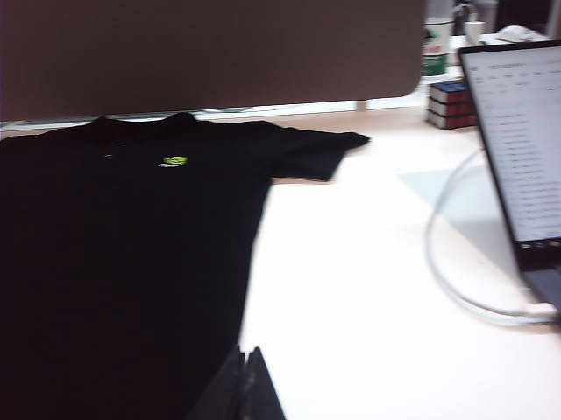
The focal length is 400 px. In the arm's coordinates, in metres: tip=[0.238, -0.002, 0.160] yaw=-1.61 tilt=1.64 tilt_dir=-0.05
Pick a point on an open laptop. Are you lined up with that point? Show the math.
Open laptop: at (516, 140)
Spot straight below the gripper: below the image
Offset right in the image ≈ 0.188 m
Offset up in the image ≈ 0.247 m
Image right, in the arm's axes = (cos(yaw), sin(yaw)) = (cos(-1.61), sin(-1.61)) = (-0.039, -0.999)
Image up, in the arm's axes = (-sin(yaw), cos(yaw)) = (0.999, -0.039)
Move = offset right × image right + offset up × image up = 0.188 × (-0.039, -0.999) + 0.247 × (0.999, -0.039) = (0.239, -0.197) m
Goal = tip + move = (0.238, -0.002) + (0.239, -0.197) = (0.477, -0.199) m
Length of the move = √(0.239² + (-0.197)²) = 0.310 m
Lined up (within 0.02 m)? 0.310 ≥ 0.02, so no
